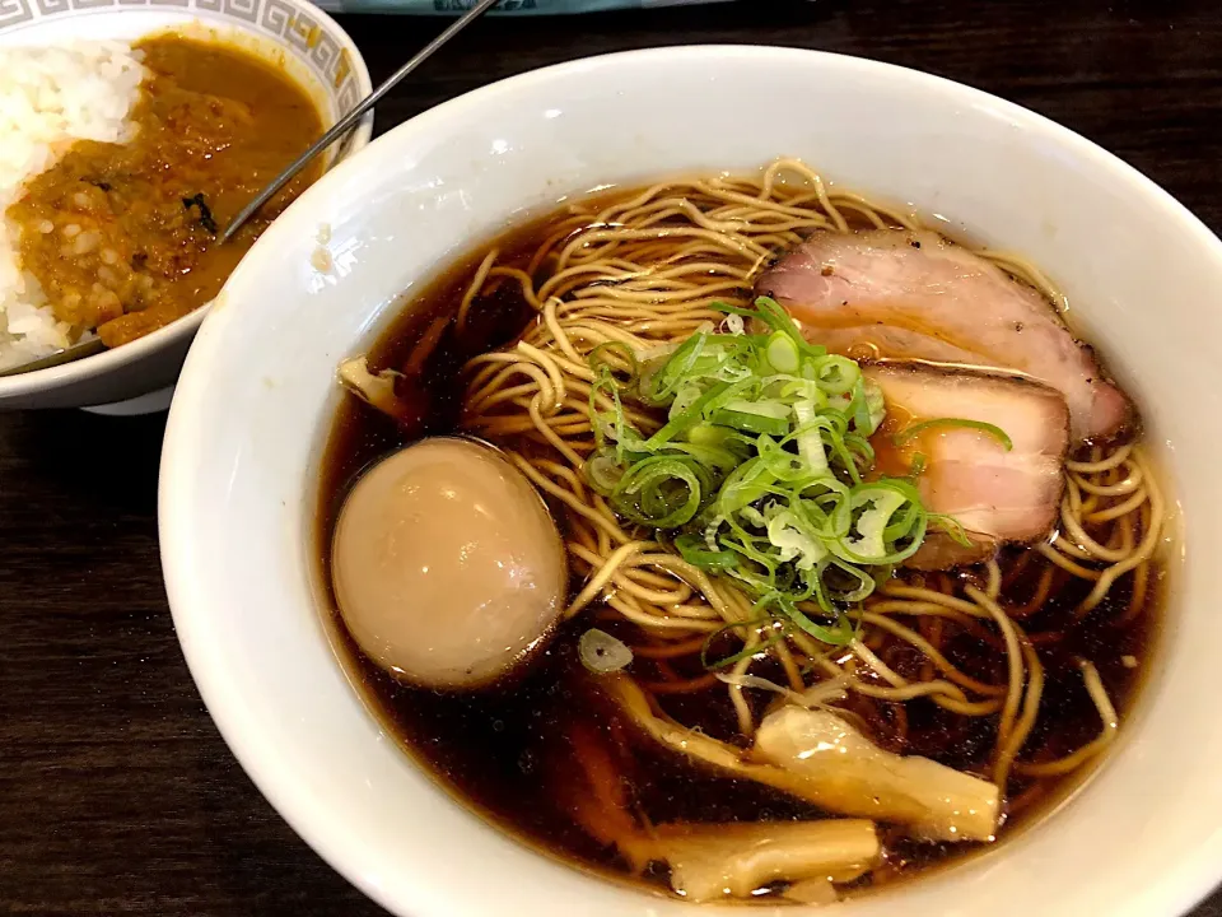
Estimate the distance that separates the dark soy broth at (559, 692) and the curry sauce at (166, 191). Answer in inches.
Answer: Around 6.4 inches, point to point.
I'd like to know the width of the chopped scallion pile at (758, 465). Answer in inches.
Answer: 2.6 inches
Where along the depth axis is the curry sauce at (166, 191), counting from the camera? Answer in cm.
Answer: It's 31.1 centimetres away.
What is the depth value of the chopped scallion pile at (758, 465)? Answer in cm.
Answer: That's 23.3 centimetres.
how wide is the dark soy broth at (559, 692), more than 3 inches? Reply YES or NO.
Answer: YES
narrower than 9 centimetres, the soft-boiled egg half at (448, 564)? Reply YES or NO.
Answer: YES
